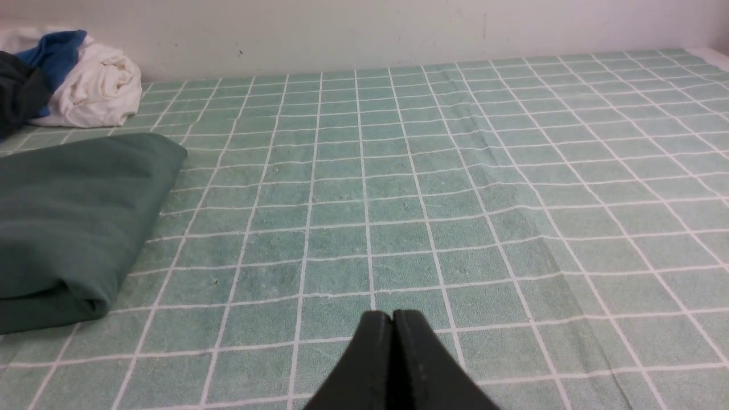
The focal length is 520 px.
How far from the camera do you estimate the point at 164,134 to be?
0.585 meters

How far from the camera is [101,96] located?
64.8cm

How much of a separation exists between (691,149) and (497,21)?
12.85 inches

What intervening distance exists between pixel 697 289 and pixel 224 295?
1.022ft

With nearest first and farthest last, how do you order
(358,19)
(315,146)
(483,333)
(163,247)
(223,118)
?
(483,333)
(163,247)
(315,146)
(223,118)
(358,19)

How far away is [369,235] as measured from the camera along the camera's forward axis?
0.404 m

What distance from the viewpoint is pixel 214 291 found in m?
0.357

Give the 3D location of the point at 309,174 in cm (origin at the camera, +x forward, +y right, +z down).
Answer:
(48.9, -6.2, -3.8)

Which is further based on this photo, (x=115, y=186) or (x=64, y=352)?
(x=115, y=186)

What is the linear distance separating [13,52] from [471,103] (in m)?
0.601

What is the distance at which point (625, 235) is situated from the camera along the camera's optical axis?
1.268 ft

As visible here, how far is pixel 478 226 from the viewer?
0.407m

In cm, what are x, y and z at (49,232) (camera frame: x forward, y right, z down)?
(33.7, -21.1, 1.1)

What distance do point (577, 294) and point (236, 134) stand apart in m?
0.399

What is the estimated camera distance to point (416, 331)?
0.336 feet

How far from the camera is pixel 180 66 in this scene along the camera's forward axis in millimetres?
735

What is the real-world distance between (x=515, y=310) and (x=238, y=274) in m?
0.193

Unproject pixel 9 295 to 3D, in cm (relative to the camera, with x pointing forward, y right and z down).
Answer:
(32.3, -22.8, 5.1)

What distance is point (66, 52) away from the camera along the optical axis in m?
0.657

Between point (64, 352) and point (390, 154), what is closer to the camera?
point (64, 352)

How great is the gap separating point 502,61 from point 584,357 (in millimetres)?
535

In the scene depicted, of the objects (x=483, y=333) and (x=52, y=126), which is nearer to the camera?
(x=483, y=333)

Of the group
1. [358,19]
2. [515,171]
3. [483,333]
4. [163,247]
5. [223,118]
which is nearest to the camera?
[483,333]
